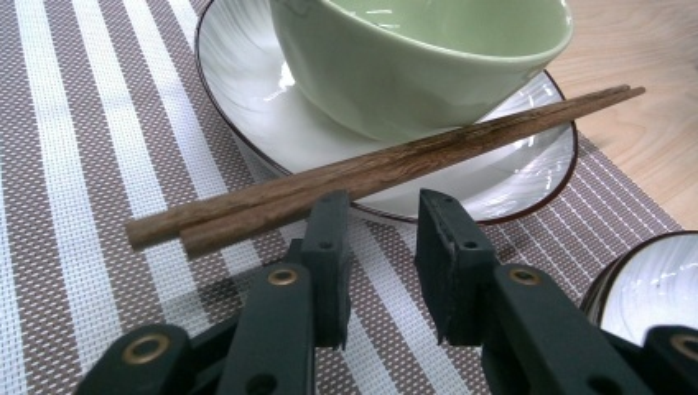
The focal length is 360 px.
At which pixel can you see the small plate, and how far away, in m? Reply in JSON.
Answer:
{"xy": [511, 163], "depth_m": 0.176}

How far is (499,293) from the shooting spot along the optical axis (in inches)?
2.62

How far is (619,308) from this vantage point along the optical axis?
4.96 inches

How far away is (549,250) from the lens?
0.548 feet

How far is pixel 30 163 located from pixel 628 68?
420mm

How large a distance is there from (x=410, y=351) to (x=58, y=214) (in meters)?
0.131

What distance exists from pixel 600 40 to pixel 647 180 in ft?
0.604

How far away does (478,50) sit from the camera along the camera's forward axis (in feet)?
0.593

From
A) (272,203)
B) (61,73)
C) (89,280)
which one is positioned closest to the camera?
(272,203)

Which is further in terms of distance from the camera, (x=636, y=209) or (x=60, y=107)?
(x=636, y=209)

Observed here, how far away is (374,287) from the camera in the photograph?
136 millimetres

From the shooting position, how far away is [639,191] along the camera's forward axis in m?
0.212

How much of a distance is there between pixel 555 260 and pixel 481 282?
0.114 meters

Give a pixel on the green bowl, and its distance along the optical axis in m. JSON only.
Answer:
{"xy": [428, 58], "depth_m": 0.101}

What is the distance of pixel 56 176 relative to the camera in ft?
0.425

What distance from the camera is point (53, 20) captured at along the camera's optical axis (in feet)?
0.570

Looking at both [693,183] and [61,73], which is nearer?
[61,73]

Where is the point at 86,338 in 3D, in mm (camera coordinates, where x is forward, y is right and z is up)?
(104, -77, -42)

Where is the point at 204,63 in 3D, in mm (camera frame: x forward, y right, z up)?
(138, -56, 52)

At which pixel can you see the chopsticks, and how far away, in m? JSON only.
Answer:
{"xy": [371, 168], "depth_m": 0.108}
